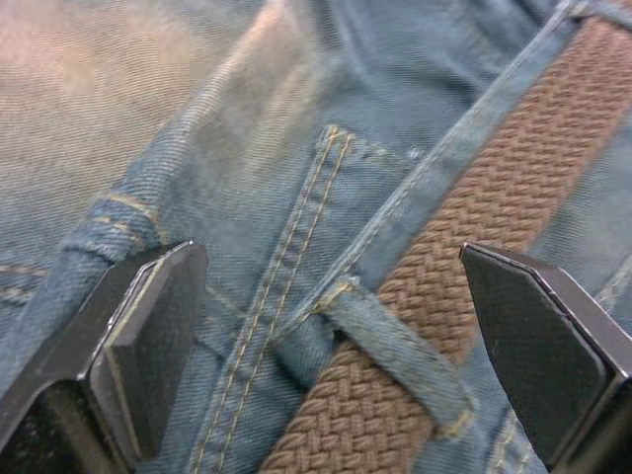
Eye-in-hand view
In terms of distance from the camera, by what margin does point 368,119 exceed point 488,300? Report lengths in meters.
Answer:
0.057 metres
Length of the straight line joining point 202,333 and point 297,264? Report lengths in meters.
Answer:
0.034 metres
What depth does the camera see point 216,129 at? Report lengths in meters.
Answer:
0.126 metres
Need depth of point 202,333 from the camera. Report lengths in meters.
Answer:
0.106 metres
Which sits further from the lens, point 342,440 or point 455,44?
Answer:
point 455,44
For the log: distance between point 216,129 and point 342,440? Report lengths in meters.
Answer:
0.099 metres
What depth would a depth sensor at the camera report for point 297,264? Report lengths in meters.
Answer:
0.119 metres
